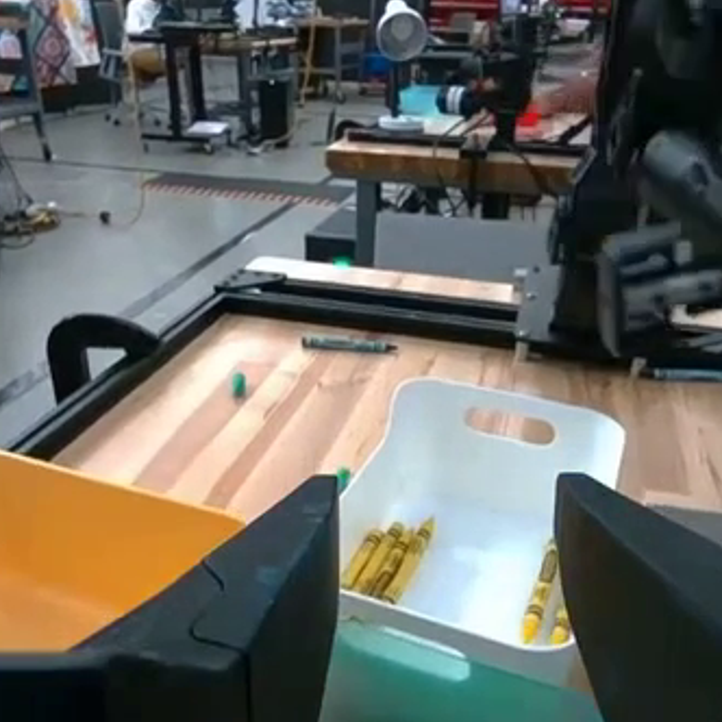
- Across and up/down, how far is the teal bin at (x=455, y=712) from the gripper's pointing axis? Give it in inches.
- right: 0.7 in / down: 6.7 in
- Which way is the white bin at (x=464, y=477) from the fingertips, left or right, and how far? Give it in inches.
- right: 1.5 in
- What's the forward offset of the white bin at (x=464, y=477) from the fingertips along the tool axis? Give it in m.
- around 0.326 m
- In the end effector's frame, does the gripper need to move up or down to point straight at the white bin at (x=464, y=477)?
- down
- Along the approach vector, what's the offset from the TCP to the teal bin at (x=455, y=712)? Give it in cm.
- around 13.2 cm
